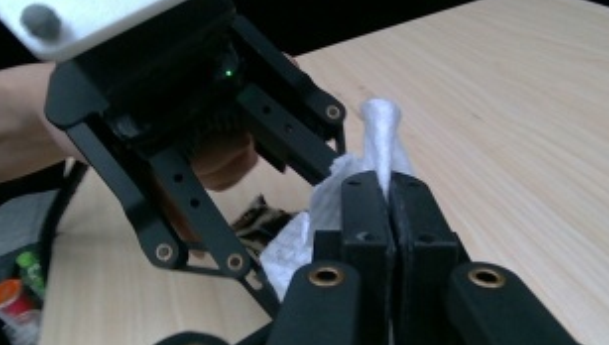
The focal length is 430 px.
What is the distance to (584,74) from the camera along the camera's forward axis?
1.214 ft

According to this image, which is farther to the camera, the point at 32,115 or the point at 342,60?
the point at 342,60

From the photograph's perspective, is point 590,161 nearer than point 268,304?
No

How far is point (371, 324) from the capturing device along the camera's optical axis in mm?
75

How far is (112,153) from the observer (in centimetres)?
14.5

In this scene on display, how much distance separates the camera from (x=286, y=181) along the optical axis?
13.21 inches

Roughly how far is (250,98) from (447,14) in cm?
45.7

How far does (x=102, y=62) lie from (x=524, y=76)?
1.248 feet

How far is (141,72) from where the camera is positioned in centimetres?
12.0

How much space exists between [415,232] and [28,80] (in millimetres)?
218

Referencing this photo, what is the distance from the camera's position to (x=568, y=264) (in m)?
0.228

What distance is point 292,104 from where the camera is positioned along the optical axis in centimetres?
16.3

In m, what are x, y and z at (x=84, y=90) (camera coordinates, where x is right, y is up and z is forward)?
(-0.070, 0.026, 0.144)

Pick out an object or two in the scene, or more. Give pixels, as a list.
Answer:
- white wipe (379, 131)

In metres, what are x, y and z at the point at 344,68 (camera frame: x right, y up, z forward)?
(0.044, 0.113, 0.468)

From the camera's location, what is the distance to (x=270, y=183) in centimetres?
33.6

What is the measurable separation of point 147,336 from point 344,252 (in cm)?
21.6

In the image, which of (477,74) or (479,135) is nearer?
(479,135)
